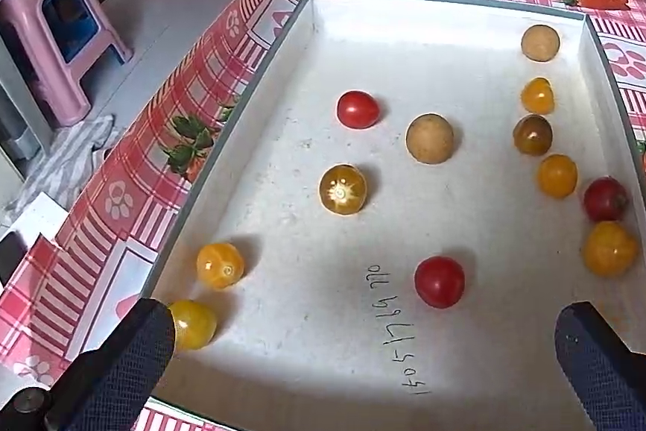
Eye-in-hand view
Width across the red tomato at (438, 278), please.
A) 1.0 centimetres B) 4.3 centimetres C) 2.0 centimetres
C) 2.0 centimetres
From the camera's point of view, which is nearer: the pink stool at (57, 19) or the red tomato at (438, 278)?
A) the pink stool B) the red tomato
B) the red tomato
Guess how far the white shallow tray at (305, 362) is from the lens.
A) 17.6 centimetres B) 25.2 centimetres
A) 17.6 centimetres
